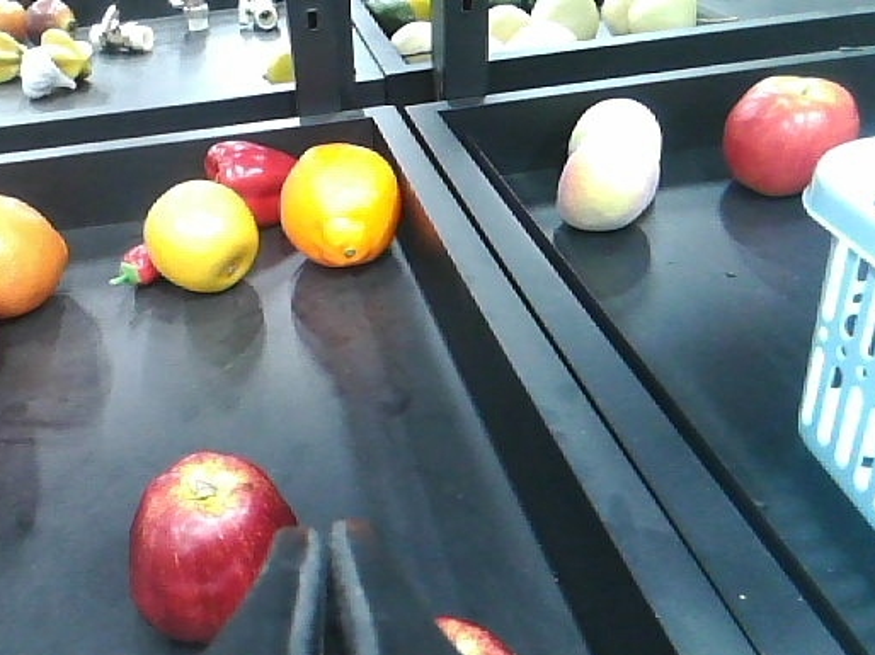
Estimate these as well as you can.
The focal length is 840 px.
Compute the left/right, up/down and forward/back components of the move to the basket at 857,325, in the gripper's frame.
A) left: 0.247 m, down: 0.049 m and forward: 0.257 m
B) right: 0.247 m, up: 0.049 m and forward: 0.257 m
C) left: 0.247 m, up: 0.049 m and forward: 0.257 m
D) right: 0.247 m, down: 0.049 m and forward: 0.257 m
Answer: D)
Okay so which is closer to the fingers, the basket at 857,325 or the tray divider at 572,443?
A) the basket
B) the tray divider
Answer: B)
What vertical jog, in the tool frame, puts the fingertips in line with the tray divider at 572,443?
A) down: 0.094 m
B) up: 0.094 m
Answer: A)
